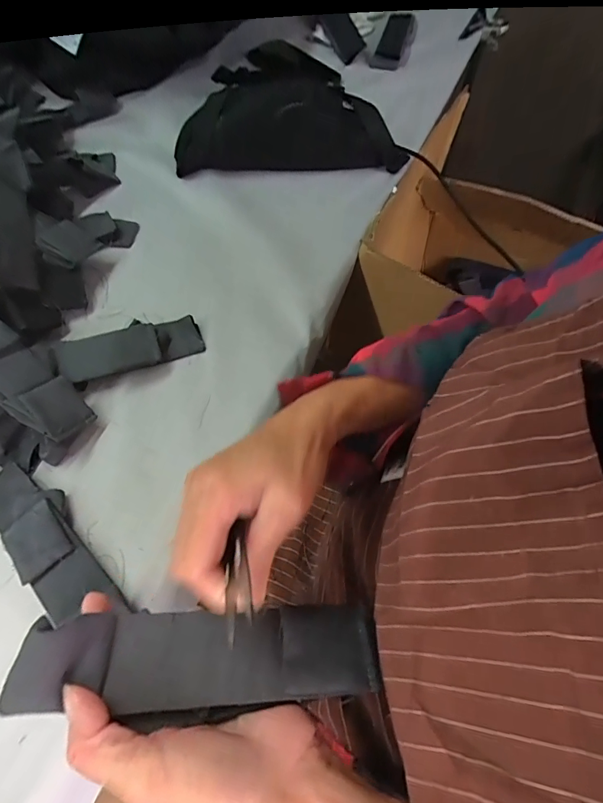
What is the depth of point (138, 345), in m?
0.420
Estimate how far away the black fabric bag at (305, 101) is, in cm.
54.5
